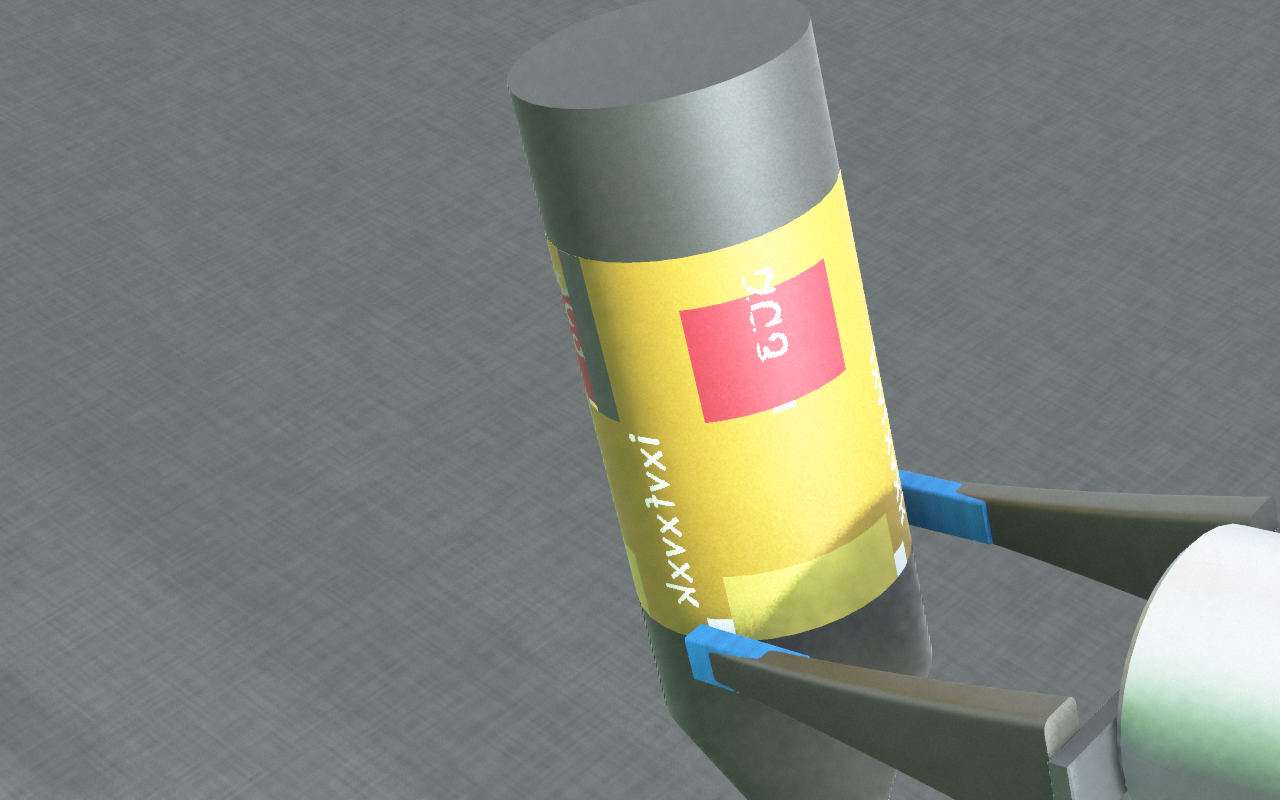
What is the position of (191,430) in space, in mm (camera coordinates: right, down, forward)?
(-239, 16, 1275)

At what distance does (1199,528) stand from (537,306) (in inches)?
32.46

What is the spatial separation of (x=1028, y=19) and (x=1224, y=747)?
1272 millimetres

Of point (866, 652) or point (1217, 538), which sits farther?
point (866, 652)

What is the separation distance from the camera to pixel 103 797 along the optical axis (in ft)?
3.47

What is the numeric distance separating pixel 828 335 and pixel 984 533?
0.09 m

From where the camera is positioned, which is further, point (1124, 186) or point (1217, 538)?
point (1124, 186)

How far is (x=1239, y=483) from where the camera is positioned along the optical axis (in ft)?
4.26

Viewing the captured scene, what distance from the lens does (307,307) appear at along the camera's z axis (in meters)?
1.38

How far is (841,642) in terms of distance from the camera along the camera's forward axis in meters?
0.62

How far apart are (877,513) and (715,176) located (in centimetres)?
10.9

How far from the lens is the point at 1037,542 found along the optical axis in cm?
63.7

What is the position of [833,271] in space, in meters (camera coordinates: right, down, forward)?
(0.048, -0.032, 0.589)

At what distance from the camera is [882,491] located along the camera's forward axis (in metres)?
0.62

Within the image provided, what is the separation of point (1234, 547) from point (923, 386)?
0.81m

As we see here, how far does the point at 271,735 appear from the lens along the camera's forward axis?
109.5 cm

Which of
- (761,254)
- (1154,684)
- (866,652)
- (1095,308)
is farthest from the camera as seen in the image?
(1095,308)

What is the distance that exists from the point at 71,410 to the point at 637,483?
0.74m

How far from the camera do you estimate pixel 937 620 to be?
3.908 feet

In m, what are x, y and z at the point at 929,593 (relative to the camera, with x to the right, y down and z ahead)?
(0.146, 0.098, 1.208)

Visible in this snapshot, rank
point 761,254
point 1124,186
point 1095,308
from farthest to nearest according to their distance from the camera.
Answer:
point 1124,186 > point 1095,308 > point 761,254

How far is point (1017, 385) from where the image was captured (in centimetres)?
136.0
